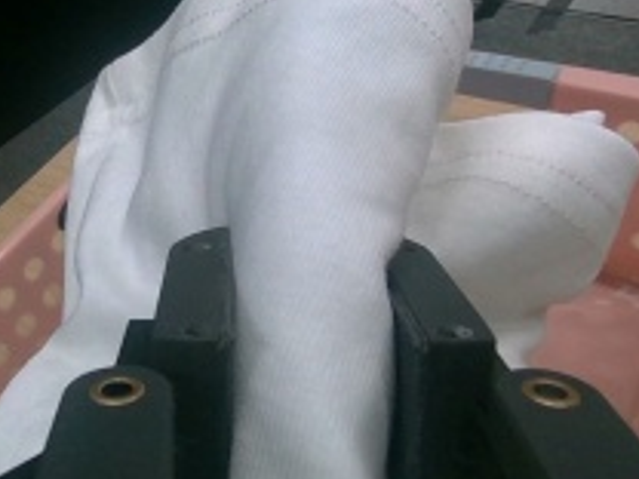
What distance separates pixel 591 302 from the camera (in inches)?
10.90

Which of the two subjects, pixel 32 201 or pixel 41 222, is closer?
pixel 41 222

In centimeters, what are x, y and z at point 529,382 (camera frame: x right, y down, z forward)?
(2.2, 1.5, 7.4)

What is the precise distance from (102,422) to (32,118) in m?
1.671

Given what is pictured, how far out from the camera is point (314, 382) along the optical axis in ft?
0.255

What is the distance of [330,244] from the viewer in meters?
0.084

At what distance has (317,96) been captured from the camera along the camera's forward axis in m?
0.090

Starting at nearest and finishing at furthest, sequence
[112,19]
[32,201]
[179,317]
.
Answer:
[179,317] → [32,201] → [112,19]

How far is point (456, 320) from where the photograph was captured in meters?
0.077

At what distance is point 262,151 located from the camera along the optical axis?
3.56 inches

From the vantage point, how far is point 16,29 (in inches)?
56.22

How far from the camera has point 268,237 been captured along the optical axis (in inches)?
3.36

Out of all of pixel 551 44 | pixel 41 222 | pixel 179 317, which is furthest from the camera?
pixel 551 44

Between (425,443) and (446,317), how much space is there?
0.047ft

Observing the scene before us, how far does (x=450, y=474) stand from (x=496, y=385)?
0.012 metres

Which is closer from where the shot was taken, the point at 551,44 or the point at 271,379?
the point at 271,379

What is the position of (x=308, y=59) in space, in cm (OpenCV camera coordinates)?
(-0.2, -2.4, 9.1)

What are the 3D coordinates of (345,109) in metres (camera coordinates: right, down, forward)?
(0.003, -0.017, 0.089)

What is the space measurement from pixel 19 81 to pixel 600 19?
1312mm

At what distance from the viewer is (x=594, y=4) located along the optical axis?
1580 millimetres

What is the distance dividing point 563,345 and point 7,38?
1.483 meters

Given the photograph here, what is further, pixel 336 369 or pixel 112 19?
pixel 112 19

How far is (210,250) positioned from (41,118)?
1665 mm
